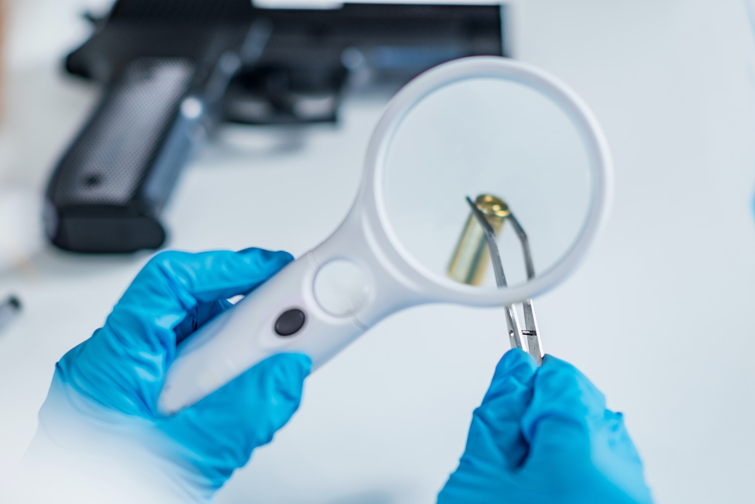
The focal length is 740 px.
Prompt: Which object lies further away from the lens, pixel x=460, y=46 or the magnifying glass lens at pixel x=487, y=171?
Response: pixel x=460, y=46

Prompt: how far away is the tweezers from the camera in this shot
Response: about 25.0 cm

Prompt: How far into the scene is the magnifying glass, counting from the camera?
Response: about 23.3 cm

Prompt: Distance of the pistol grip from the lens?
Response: about 33.5 cm

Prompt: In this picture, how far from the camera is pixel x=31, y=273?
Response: about 34.5 cm

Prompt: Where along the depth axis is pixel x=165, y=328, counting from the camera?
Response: about 24.5 cm

